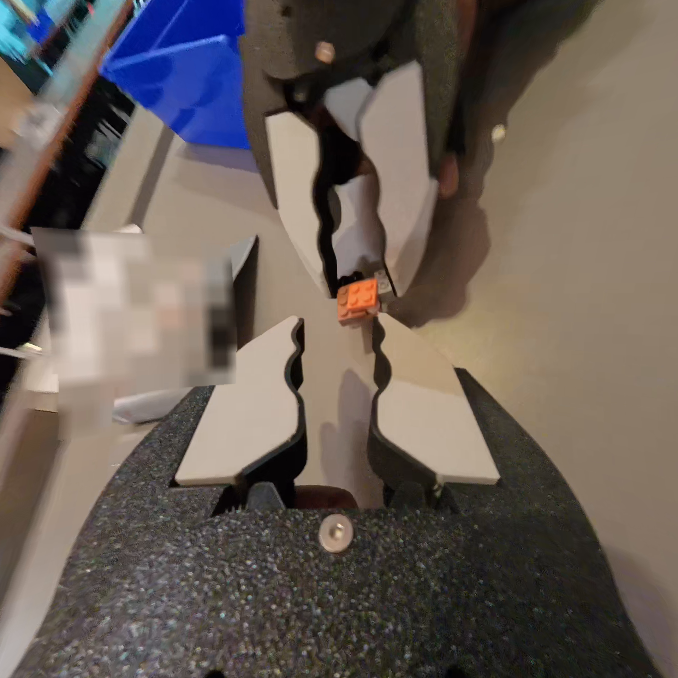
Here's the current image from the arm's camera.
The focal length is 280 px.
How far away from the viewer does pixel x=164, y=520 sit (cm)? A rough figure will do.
6 centimeters

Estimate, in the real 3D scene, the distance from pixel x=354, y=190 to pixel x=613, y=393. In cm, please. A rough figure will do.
21 centimeters

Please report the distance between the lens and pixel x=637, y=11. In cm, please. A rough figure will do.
18 centimeters

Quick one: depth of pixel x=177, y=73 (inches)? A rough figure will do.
10 inches

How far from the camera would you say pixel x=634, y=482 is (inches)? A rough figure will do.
4 inches

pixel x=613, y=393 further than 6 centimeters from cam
Yep

